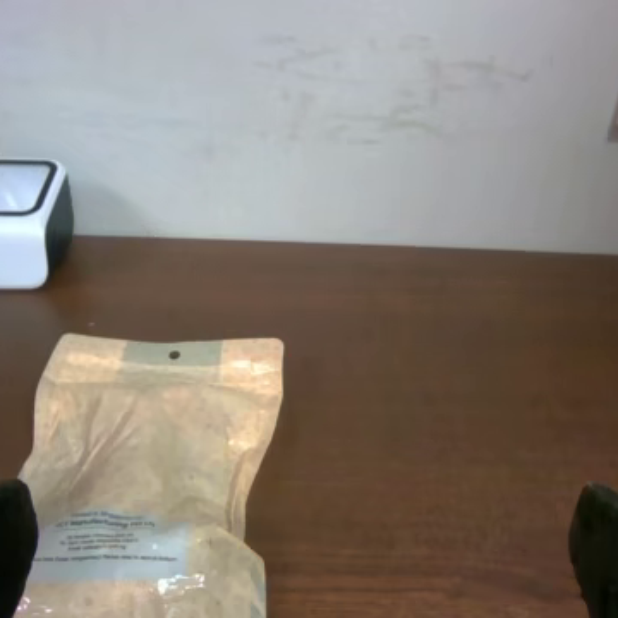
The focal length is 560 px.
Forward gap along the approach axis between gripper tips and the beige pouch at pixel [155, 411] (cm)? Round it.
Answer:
Roughly 20 centimetres ahead of the tips.
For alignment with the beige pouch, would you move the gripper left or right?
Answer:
Hmm, left.
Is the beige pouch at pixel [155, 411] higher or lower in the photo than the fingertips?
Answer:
The beige pouch at pixel [155, 411] is higher in the photo.
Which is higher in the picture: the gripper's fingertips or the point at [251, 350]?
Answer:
The point at [251, 350] is higher in the picture.
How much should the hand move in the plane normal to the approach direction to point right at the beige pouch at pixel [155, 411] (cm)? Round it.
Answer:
You'd move 9 centimetres to the left and 12 centimetres down.
